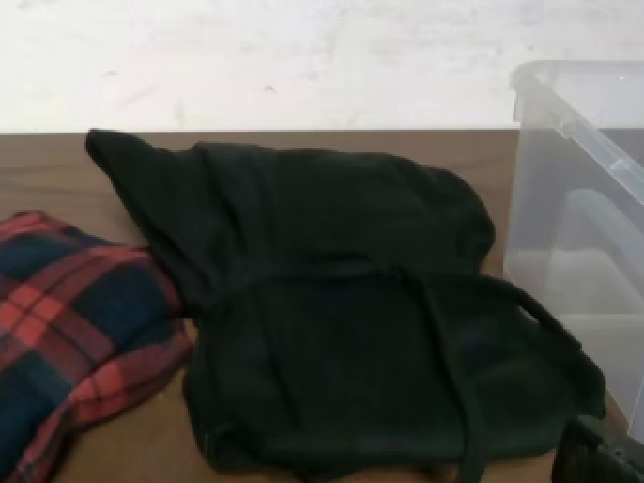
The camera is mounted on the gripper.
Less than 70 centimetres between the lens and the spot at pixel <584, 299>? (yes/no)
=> Yes
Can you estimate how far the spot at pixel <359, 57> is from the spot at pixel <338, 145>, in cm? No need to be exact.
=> 8 centimetres
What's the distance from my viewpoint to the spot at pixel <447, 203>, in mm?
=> 392 millimetres
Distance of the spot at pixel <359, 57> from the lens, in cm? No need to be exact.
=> 58 centimetres
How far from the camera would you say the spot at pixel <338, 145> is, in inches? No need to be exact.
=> 23 inches
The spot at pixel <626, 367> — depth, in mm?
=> 295 millimetres
